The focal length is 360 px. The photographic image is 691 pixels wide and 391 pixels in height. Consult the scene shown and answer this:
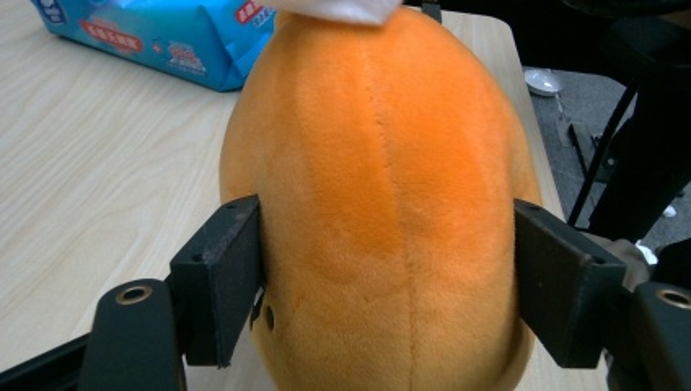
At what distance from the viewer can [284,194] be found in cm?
7.9

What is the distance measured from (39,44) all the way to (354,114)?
36.3 centimetres

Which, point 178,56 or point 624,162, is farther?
point 624,162

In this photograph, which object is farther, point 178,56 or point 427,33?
point 178,56

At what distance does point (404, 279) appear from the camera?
0.07m

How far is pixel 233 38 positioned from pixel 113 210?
0.14 meters

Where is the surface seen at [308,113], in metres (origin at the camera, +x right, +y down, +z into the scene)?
(-0.008, -0.018, 0.077)

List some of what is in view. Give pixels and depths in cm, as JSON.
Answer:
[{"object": "blue wipes pack", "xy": [175, 38], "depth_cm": 24.2}, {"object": "table", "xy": [74, 188], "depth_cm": 20.2}]

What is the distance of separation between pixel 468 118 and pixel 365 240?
0.04 metres

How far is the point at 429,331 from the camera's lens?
0.226 feet

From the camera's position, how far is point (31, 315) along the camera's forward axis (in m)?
0.15

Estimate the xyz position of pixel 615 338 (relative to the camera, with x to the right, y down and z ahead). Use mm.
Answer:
(51, 27, 66)

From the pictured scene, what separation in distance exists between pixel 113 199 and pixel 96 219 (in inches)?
0.56

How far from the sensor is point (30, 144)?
0.22 m

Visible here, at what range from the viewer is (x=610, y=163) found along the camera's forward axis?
116.9 cm

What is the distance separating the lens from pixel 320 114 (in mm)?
76

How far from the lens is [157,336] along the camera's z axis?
0.05m

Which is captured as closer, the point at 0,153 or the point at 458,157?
the point at 458,157
